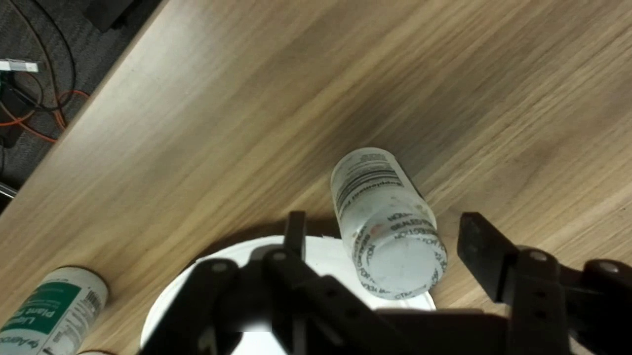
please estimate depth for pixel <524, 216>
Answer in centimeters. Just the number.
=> 25.3
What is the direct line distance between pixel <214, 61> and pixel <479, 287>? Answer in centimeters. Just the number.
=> 25.0
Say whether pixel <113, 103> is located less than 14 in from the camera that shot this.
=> yep
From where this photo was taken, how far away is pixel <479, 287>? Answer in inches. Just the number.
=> 11.1
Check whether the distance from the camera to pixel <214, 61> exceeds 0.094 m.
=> yep
